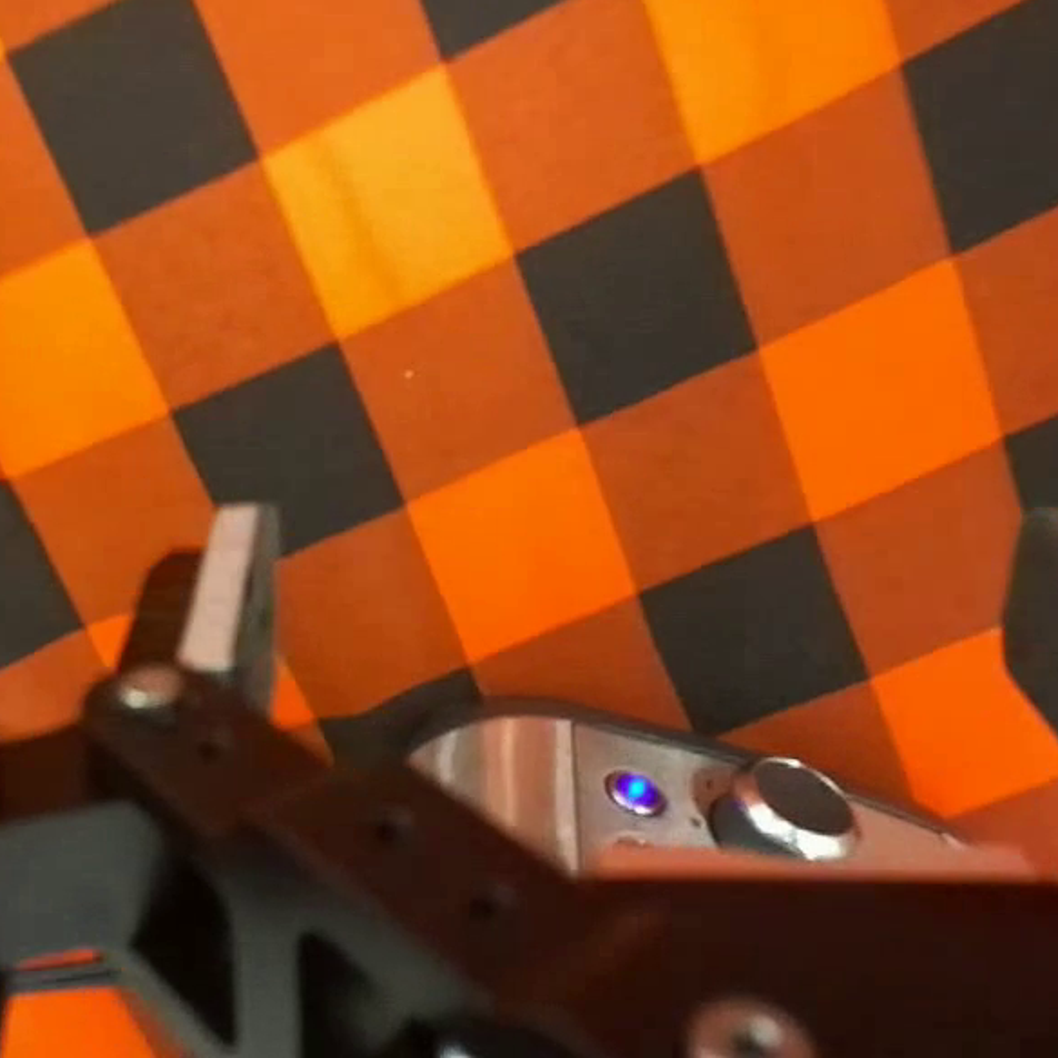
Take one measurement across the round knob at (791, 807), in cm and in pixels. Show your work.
Real span ~ 2.4 cm
Endpoints: (724, 796), (855, 819)
Apparent span = sqrt((855 - 724)**2 + (819 - 796)**2) = 133 px
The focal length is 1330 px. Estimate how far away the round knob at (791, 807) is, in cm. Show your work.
Depth = focal length * real span / apparent span = 1330 * 2.4 / 133 = 24.0 cm
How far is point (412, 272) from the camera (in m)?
0.269
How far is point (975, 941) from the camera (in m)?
0.090
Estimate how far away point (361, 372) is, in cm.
27.6
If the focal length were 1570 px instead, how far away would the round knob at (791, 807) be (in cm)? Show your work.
Depth = focal length * real span / apparent span = 1570 * 2.4 / 133 = 28.3 cm
